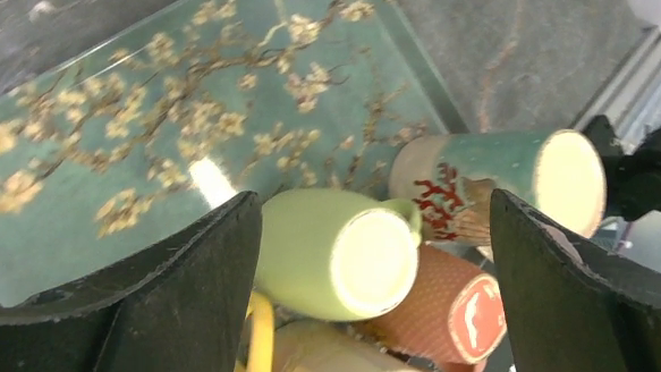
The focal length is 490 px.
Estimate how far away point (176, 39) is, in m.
0.319
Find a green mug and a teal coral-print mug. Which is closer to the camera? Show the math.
Green mug: pixel (337, 269), depth ≈ 25.2 cm
Teal coral-print mug: pixel (540, 163), depth ≈ 29.5 cm
Depths: 25.2 < 29.5
Closer to the camera: green mug
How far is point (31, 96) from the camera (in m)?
0.266
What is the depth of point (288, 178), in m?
0.351
